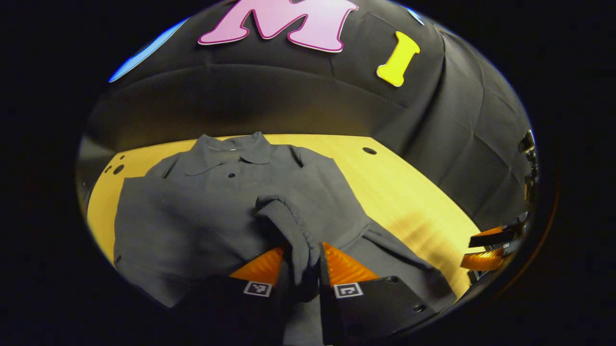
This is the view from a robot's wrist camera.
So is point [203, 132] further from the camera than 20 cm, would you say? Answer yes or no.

Yes

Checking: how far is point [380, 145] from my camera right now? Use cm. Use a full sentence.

Looking through the camera, point [380, 145] is about 56.3 cm away.

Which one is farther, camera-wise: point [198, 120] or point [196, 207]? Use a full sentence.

From the camera's viewpoint, the farther of point [198, 120] and point [196, 207] is point [198, 120].

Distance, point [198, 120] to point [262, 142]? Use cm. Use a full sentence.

From point [198, 120] to point [262, 142] it is 20.7 cm.

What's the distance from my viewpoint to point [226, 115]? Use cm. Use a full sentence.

Relative to the camera, point [226, 115] sits at a depth of 34.8 cm.

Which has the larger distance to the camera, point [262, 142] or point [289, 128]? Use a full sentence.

Comparing how far point [262, 142] and point [289, 128] are from the camera, the farther is point [289, 128].

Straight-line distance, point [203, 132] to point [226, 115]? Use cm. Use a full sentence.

Measured in 3D, the distance from point [203, 132] to point [226, 115] is 9.8 cm.

